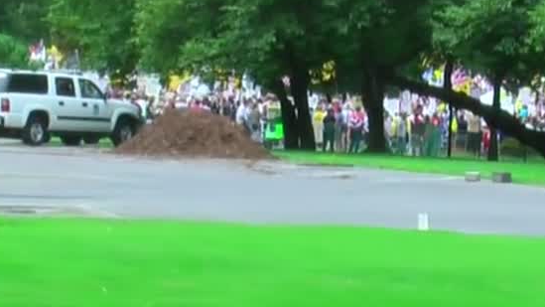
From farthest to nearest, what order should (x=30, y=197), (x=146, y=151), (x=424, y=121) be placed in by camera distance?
(x=424, y=121) → (x=146, y=151) → (x=30, y=197)

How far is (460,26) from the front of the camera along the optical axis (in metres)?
47.1

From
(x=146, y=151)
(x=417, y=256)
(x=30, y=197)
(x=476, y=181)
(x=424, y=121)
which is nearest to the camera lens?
(x=417, y=256)

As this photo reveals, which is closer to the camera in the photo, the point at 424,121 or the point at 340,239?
the point at 340,239

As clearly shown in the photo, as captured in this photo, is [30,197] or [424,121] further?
[424,121]

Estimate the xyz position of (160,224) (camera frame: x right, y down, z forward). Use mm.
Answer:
(-1170, 737, 20981)

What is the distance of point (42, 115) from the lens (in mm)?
49183

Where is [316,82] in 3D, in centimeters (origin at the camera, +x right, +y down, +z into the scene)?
(125, -202, 5743)

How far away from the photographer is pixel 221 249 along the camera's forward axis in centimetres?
1752

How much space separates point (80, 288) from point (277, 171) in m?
23.7

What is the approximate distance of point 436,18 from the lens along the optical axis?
48.4 metres

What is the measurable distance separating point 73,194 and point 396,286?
12.8 meters

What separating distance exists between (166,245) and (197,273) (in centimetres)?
243

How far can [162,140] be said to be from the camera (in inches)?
1714

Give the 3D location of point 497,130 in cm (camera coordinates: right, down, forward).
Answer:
(633, -64, 5602)

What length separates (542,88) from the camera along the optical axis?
62.7m

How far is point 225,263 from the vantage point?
16202 millimetres

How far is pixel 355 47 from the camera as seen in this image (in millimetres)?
49734

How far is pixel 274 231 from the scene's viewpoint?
19954 mm

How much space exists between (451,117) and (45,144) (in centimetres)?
1398

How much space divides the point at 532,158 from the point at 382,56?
812 cm

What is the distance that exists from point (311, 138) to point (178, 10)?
23.5ft

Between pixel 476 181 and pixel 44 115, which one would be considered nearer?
pixel 476 181
